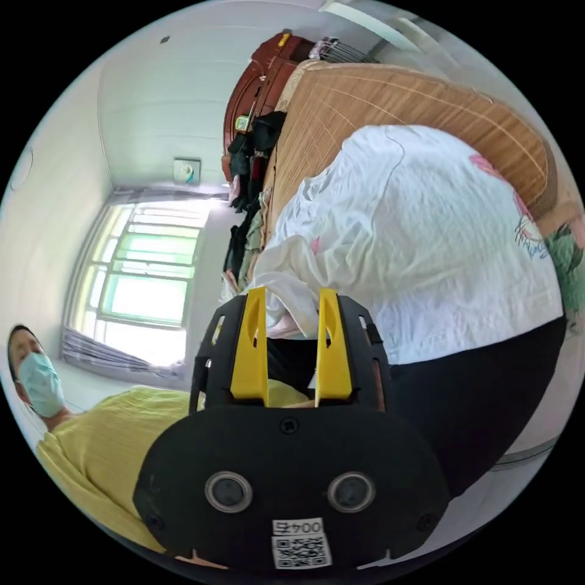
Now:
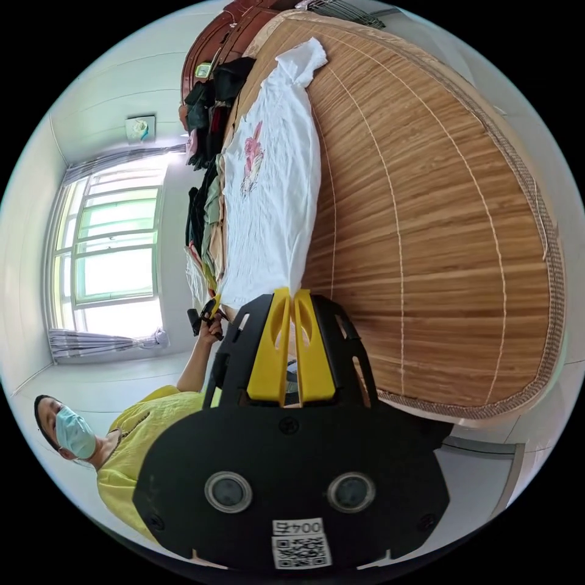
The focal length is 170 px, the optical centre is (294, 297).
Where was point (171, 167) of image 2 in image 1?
[213, 212]
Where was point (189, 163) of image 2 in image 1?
[232, 205]
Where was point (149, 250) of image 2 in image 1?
[184, 283]
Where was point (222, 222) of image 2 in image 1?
[263, 248]
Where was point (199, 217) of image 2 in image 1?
[241, 245]
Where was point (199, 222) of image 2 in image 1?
[240, 249]
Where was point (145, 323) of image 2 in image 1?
[166, 353]
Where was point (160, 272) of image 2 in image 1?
[191, 306]
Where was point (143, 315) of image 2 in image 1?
[166, 343]
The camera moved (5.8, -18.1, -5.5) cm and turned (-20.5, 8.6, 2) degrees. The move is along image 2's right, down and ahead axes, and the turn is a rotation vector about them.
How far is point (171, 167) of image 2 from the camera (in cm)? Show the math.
Same point in image 1: (213, 212)
Lens distortion: too large to triangulate
Estimated depth ≈ 159.3 cm
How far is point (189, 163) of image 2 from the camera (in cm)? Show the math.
Same point in image 1: (232, 205)
Lens distortion: too large to triangulate
Estimated depth ≈ 104.5 cm
